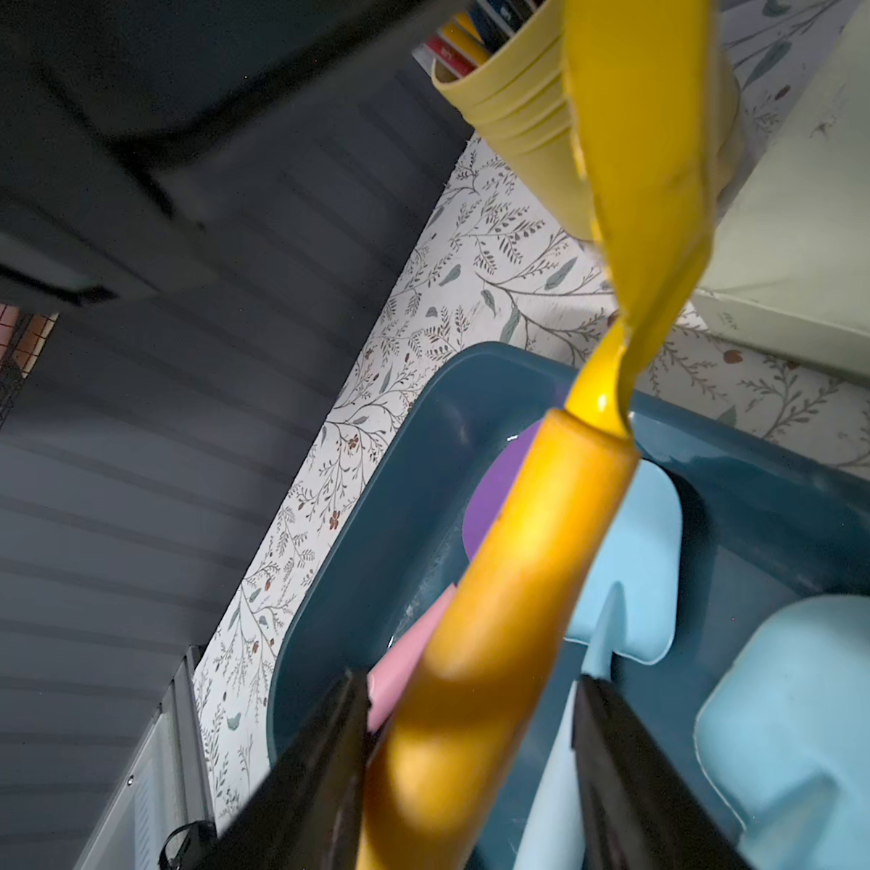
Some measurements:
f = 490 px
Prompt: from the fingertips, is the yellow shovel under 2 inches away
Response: Yes

